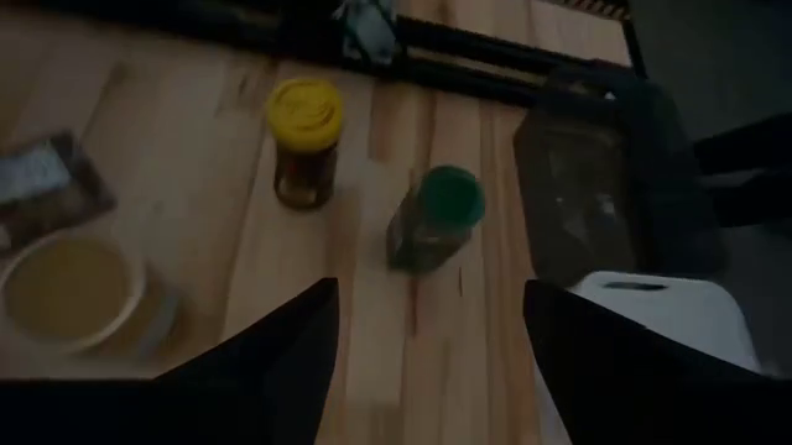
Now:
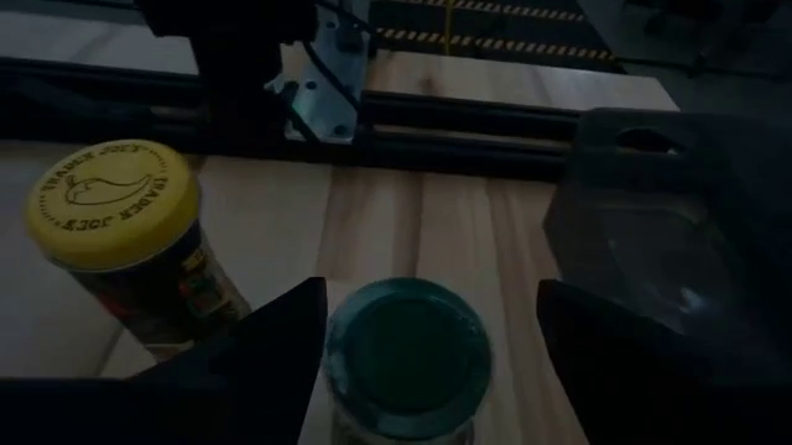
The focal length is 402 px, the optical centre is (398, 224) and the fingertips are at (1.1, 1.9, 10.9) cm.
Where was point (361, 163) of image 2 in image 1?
[393, 77]
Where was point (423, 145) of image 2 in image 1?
[440, 69]
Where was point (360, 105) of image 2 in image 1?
[396, 29]
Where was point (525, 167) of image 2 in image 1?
[508, 94]
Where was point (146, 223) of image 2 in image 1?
[328, 131]
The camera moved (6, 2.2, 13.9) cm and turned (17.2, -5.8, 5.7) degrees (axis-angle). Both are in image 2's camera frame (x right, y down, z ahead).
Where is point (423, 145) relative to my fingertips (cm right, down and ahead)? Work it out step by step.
Same point in image 1: (440, 69)
Lens distortion: small
Without the rotation = (440, 69) rotated by (-17.2, 5.8, -5.7) degrees = (469, 190)
Disparity in x = 469 - 423 = 46 px
Pixels from centre = 469 - 398 = 71 px
Depth = (focal length * move right - pixels from centre * move ahead) / disparity = (402 * 6 - 71 * 13.9) / 46 = (2412 - 986.9) / 46 = 1425.1 / 46 = 31.0 cm
Right of the camera = (x - centre x) * depth / focal length = (423 - 398) * 31.0 / 402 = 1.9 cm
Down from the camera = (y - centre y) * depth / focal length = (145 - 224) * 31.0 / 402 = -6.1 cm
From the fingertips = (right, down, depth) - fingertips = (1.9, -6.1, 31.0) - (1.1, 1.9, 10.9) = (0.8, -8.0, 20.1) cm
Between the fingers? no
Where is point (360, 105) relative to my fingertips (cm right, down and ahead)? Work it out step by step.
Same point in image 1: (396, 29)
Lens distortion: small
Without the rotation = (396, 29) rotated by (-17.2, 5.8, -5.7) degrees = (423, 161)
Disparity in x = 423 - 360 = 63 px
Pixels from centre = 423 - 398 = 25 px
Depth = (focal length * move right - pixels from centre * move ahead) / disparity = (402 * 6 - 25 * 13.9) / 63 = (2412 - 347.5) / 63 = 2064.5 / 63 = 32.8 cm
Right of the camera = (x - centre x) * depth / focal length = (360 - 398) * 32.8 / 402 = -3.1 cm
Down from the camera = (y - centre y) * depth / focal length = (105 - 224) * 32.8 / 402 = -9.7 cm
From the fingertips = (right, down, depth) - fingertips = (-3.1, -9.7, 32.8) - (1.1, 1.9, 10.9) = (-4.2, -11.6, 21.9) cm
Between the fingers? no
